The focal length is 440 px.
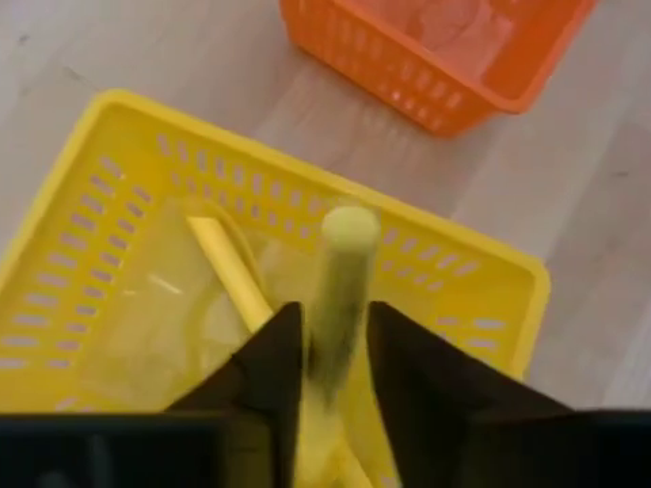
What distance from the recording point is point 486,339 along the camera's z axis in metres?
0.147

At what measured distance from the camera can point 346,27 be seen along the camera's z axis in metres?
0.163

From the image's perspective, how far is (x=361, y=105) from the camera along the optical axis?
0.676 feet

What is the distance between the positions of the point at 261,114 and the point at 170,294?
90mm

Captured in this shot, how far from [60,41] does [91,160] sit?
10.5 centimetres

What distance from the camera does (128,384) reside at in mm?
168

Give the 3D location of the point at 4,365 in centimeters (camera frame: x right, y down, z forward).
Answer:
(-9.8, 3.7, 12.7)

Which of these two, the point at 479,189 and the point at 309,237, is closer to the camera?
the point at 309,237

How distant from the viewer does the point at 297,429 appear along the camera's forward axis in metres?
0.088

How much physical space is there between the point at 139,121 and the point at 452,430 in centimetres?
13.0

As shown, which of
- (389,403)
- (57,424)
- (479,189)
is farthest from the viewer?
(479,189)

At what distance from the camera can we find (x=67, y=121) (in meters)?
0.189

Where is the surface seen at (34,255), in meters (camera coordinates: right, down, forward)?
(-0.088, 0.003, 0.126)

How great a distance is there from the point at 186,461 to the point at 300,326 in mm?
56

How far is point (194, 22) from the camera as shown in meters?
0.206

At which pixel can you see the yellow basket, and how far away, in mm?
[132, 122], 141 mm

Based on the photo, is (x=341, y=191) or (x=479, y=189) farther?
(x=479, y=189)

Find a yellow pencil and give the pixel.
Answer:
[345,251]

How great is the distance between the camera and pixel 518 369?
5.20 inches
